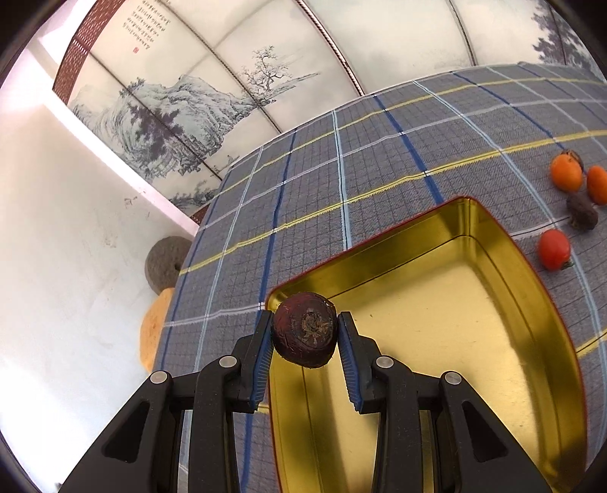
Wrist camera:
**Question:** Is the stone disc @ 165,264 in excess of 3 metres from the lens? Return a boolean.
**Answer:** False

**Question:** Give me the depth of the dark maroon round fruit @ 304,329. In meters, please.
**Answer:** 0.099 metres

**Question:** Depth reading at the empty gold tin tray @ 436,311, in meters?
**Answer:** 0.150 metres

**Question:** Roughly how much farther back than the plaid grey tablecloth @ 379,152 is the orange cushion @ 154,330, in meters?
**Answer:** 0.428 metres

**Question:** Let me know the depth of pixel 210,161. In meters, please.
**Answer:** 1.213 metres

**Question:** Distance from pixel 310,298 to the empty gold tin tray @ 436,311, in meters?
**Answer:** 0.106 metres

